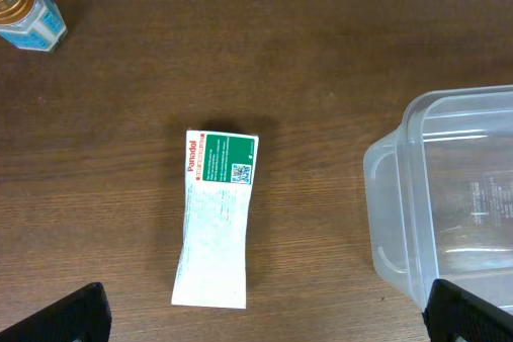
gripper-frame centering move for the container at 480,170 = Right 175 millimetres, down 39 millimetres
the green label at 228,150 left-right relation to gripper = Left
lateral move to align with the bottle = Left 164 millimetres
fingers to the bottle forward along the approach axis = 172 millimetres
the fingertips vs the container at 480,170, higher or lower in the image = Lower
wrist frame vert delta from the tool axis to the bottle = Up 74 millimetres
